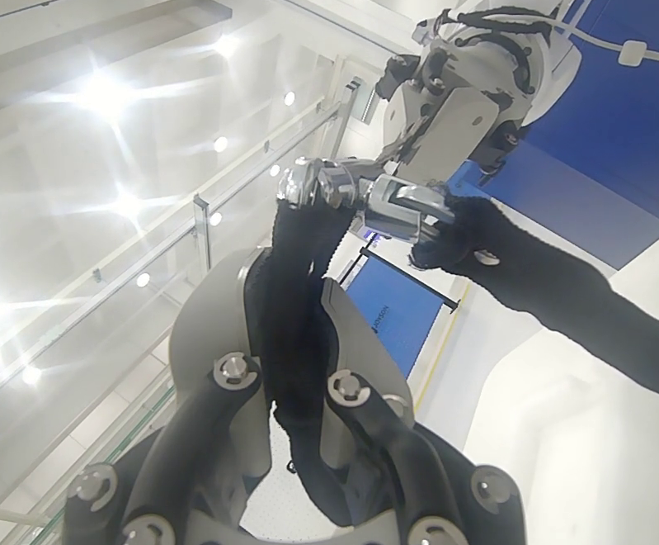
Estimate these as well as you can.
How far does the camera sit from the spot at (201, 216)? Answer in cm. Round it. 450 centimeters.
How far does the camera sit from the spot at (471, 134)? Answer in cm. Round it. 22 centimeters.
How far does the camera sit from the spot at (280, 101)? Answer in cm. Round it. 536 centimeters.
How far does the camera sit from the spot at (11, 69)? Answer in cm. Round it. 281 centimeters.
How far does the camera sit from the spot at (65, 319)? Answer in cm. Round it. 368 centimeters.
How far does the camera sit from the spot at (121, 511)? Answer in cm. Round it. 7 centimeters.
